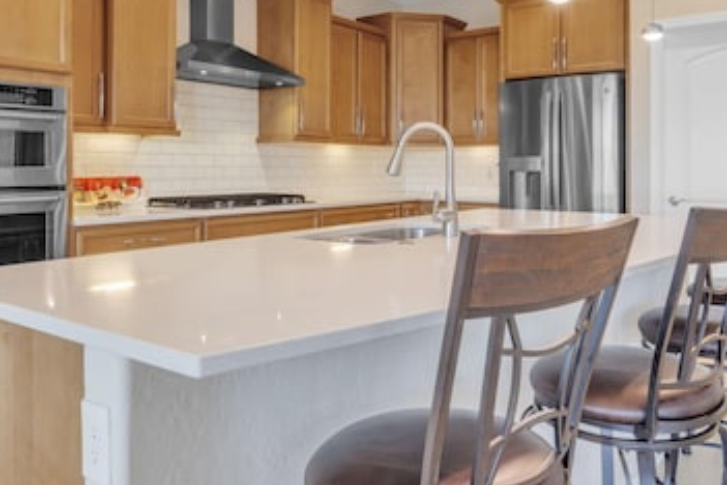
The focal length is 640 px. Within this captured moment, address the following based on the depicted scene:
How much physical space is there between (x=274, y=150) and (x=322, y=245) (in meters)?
3.09

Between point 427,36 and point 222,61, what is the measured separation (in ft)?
6.60

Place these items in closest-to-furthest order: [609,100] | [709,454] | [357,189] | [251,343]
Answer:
[251,343] < [709,454] < [609,100] < [357,189]

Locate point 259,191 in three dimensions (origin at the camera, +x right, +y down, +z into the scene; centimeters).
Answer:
(-75, -40, 487)

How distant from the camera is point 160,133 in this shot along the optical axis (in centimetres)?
379

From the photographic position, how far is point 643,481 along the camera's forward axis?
134 centimetres

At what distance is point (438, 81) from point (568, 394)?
4.53 metres

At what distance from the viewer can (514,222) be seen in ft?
8.62

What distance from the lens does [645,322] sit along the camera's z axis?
2028mm

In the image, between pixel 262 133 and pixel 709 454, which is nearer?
pixel 709 454

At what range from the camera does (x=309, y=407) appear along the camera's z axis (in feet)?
4.45

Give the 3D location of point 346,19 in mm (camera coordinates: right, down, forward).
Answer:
(-124, -1776, 4964)

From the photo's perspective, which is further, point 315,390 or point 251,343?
point 315,390

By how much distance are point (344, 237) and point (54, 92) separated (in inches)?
64.2

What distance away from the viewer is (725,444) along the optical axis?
1482 millimetres

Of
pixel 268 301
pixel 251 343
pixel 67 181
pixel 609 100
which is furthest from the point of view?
pixel 609 100

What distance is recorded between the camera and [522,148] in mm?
4548

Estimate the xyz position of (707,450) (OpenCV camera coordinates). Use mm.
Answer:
(1403, 840, 2579)

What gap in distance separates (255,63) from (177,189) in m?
0.97

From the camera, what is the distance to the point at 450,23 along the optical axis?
5336 mm

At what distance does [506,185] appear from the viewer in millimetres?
4676

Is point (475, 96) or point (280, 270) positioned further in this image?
point (475, 96)

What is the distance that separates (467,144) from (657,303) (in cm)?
312
